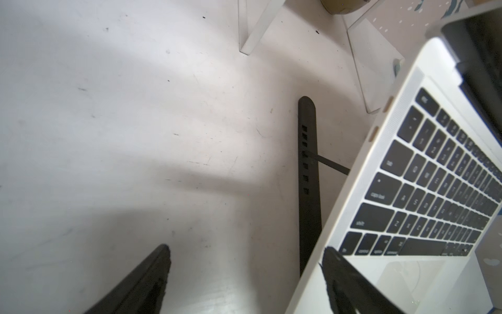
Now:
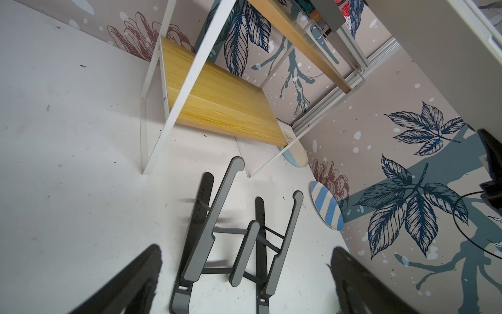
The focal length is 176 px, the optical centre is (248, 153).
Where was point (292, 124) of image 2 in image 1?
hidden
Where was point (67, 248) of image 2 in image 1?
[134, 124]
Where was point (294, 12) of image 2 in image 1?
out of view
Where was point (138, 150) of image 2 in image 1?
[235, 16]
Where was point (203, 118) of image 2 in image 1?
out of view
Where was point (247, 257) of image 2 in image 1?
hidden
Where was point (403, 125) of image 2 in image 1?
out of view
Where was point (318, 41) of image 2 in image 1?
out of view
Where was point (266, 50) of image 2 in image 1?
out of view
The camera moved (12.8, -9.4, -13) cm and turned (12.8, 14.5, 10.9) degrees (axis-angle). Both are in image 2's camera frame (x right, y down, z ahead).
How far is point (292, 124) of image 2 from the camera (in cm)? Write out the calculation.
Match in image 1: hidden, so can't triangulate
Estimated depth ≈ 104.0 cm
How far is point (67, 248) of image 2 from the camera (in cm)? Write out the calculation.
Match in image 1: (134, 124)
Lens distortion: small, but non-square pixels can throw off triangulation
Estimated depth ≈ 23.4 cm
